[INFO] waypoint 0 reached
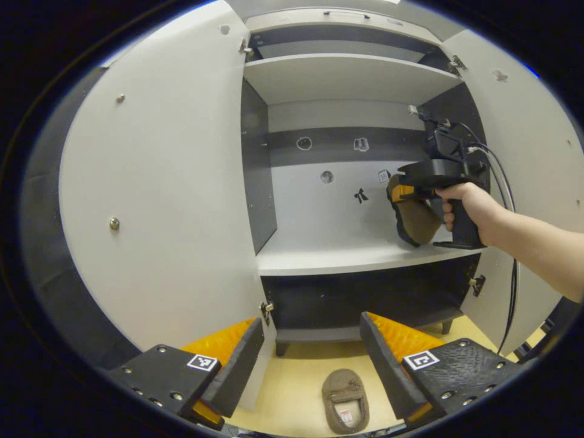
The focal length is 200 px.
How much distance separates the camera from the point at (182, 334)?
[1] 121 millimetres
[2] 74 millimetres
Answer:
1
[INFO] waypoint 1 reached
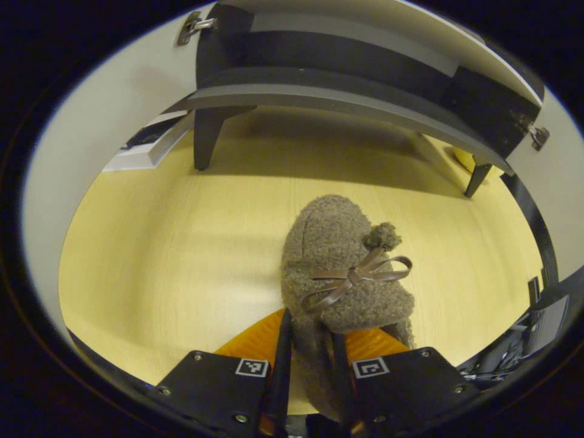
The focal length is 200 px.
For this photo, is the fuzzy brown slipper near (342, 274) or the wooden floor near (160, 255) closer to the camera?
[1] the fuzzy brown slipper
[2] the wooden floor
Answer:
1
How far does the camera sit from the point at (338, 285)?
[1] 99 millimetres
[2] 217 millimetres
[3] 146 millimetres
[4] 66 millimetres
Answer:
1
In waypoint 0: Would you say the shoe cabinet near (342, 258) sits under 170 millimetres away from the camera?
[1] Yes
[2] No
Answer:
2
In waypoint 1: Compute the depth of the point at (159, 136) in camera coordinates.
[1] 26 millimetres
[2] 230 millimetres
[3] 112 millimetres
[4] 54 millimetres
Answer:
2
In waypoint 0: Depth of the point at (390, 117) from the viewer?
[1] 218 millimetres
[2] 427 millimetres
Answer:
2
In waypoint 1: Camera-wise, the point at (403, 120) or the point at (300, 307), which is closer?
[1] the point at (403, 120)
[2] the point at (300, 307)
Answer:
2
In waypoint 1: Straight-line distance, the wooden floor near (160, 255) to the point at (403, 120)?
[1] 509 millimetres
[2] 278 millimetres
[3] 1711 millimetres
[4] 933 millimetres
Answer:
2
